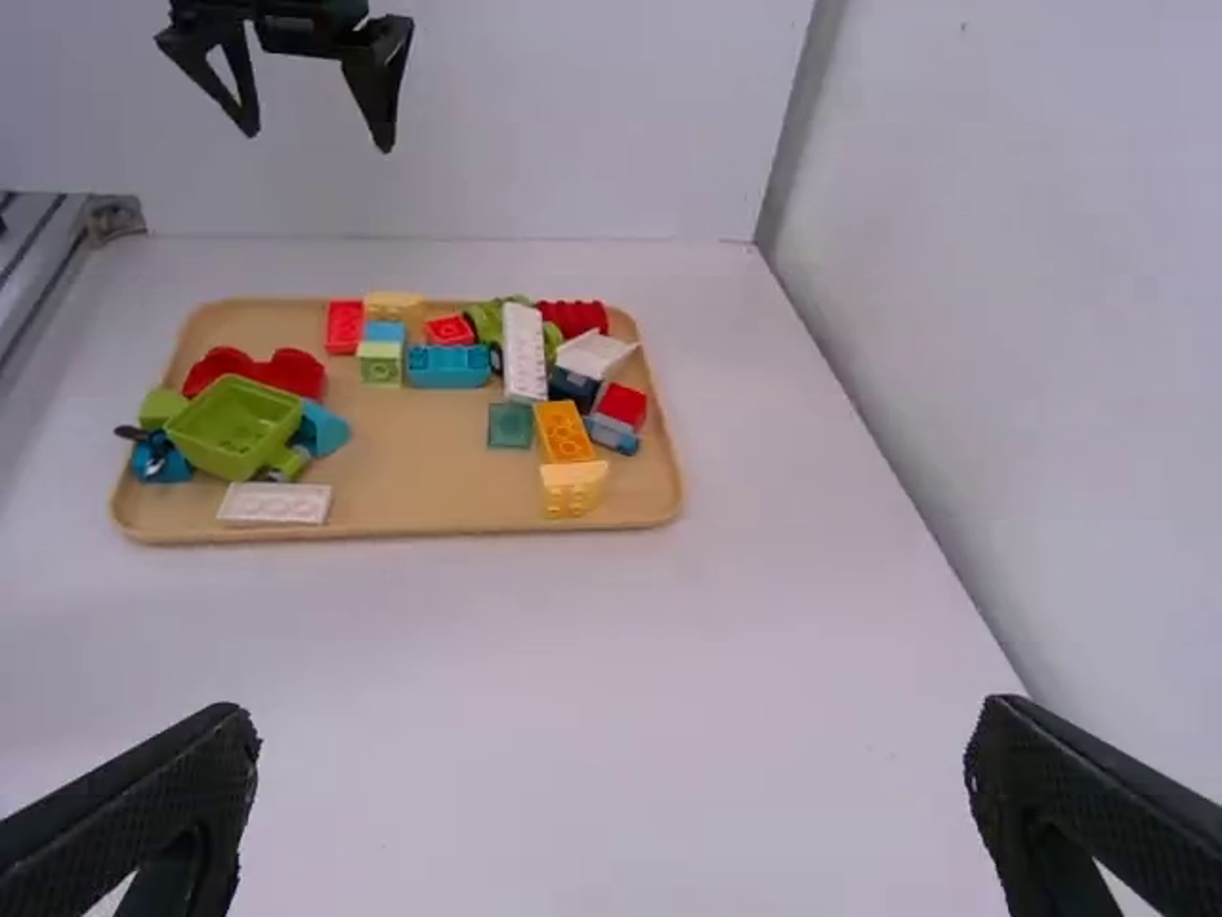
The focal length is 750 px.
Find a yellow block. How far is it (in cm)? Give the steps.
Pixel: (569, 486)
Opposite edges: (544, 492), (603, 487)
Span in pixels = √((603 − 544)² + (492 − 487)²) = 59 px
Actual span ≈ 4.1 cm
Distance = focal length × actual span / span in pixels = 750 × 4.1 / 59 = 52.1 cm
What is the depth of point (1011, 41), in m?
0.503
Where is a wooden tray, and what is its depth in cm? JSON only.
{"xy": [417, 472], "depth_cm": 53.6}
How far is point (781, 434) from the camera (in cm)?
62.3
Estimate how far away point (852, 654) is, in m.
0.477
